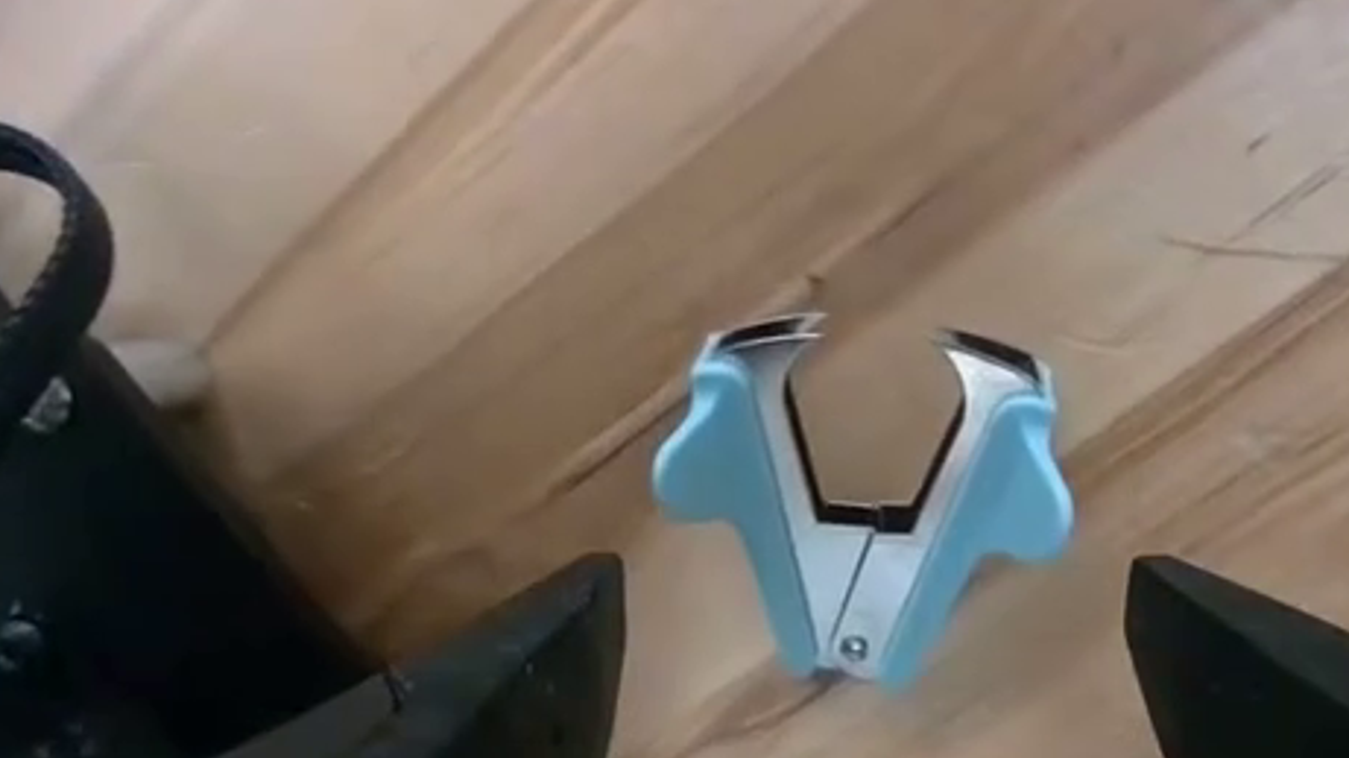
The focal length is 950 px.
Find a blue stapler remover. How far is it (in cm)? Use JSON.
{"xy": [861, 563], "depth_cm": 13.0}
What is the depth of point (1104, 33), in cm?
12.8
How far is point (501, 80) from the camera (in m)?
0.139
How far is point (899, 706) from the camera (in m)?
0.150
